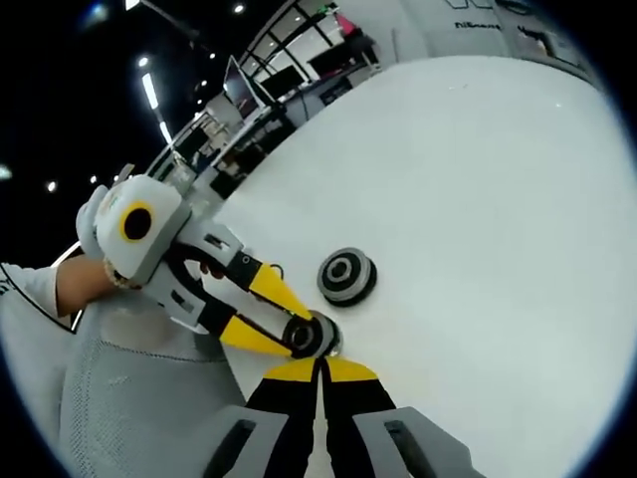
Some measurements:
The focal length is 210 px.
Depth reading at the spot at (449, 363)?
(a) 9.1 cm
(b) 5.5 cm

a

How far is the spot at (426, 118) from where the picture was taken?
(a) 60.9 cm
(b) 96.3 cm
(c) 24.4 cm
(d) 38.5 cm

c

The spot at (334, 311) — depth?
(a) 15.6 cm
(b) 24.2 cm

a

